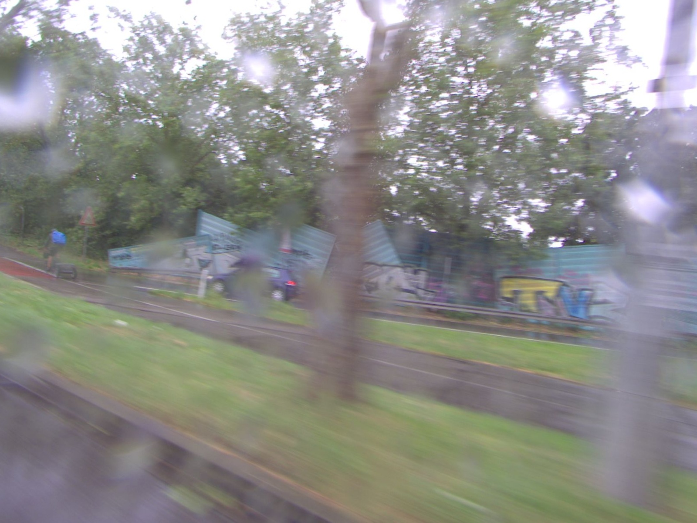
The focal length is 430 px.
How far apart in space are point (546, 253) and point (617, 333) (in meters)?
20.7

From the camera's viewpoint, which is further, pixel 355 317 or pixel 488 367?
pixel 488 367

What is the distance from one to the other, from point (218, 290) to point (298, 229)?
6285mm

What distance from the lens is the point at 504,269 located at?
2221 cm

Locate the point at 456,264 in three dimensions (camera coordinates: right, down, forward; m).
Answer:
(5.72, 0.16, 22.59)

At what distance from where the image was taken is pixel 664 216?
2.93 meters

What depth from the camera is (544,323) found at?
21.9 metres

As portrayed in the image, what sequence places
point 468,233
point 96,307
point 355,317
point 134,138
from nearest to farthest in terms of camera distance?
1. point 355,317
2. point 96,307
3. point 468,233
4. point 134,138

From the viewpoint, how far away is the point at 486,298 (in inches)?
884

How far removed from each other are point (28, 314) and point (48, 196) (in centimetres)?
2572

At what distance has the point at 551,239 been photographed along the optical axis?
2634 cm

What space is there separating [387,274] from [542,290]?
26.4 feet

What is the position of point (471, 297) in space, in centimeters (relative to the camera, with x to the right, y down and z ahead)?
(652, 185, 2250)

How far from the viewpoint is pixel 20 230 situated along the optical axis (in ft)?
113

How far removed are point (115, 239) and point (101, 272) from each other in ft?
20.5

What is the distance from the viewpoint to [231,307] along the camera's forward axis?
44.5ft

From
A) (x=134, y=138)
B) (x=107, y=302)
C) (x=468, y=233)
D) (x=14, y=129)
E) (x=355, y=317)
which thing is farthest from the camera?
(x=14, y=129)

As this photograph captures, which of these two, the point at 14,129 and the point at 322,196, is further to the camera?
the point at 14,129

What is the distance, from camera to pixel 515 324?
21.3m

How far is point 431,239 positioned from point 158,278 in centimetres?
1474

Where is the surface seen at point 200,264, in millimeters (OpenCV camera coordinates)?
(-8081, 191, 23680)

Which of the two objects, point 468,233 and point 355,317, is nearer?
point 355,317

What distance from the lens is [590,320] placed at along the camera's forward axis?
67.5 ft
